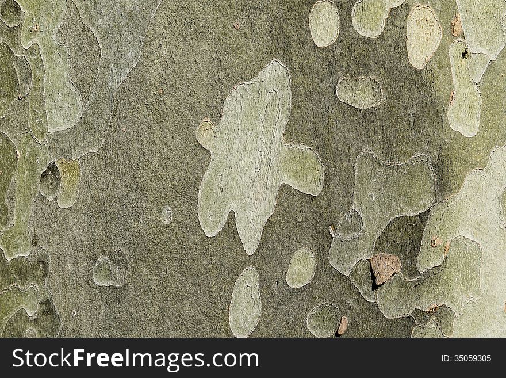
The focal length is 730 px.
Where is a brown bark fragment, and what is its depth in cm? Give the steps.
Location: (384, 266)
Endpoints: (376, 284), (394, 255)
Size in the image = √((394 - 376)² + (284 - 255)²) = 34 px
Actual size ≈ 2.3 cm
Depth = focal length × actual size / size in the image = 730 × 2.3 / 34 = 49.4 cm
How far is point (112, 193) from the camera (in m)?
0.481
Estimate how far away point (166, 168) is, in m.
0.480
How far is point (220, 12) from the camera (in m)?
0.473
